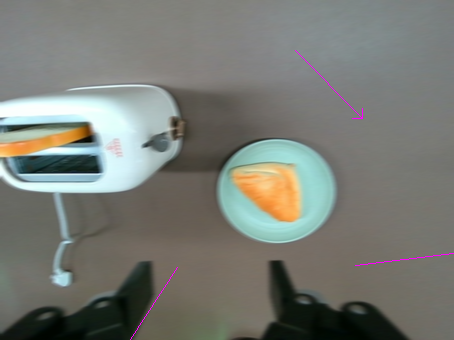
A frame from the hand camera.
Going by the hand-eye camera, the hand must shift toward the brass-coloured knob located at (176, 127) up.
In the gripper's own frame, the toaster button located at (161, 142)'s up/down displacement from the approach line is 2.5 inches up.
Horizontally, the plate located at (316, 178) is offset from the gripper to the right.
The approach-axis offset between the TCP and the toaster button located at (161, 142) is 8.1 inches.
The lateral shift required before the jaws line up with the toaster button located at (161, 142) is 3.1 inches left.
